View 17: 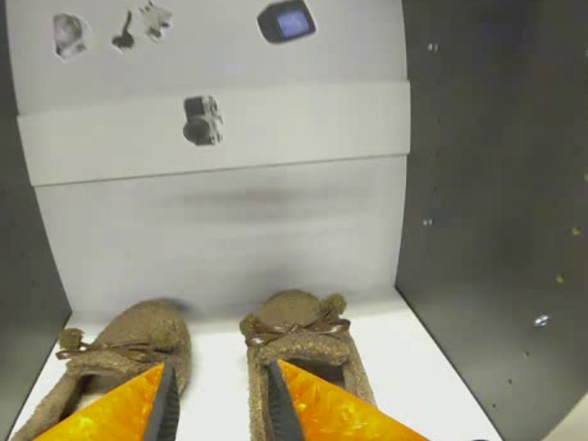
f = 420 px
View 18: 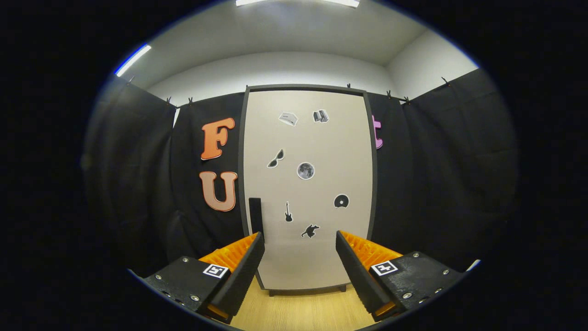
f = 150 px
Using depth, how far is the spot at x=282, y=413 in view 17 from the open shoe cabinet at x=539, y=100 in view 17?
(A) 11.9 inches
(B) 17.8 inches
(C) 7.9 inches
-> C
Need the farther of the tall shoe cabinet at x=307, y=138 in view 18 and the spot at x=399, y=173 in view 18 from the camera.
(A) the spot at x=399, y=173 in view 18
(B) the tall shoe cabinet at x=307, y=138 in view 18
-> A
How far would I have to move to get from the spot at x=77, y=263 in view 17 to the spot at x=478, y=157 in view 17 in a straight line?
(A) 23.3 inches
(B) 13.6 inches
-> B
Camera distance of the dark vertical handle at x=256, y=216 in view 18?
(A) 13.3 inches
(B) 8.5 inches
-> A
